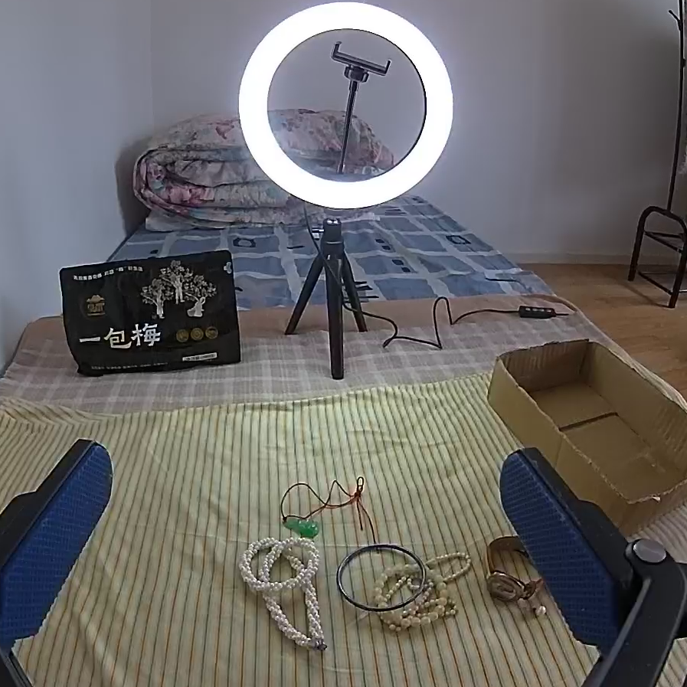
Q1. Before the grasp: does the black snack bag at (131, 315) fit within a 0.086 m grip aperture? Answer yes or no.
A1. No

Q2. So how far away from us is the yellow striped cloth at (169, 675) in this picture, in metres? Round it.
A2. About 0.25 m

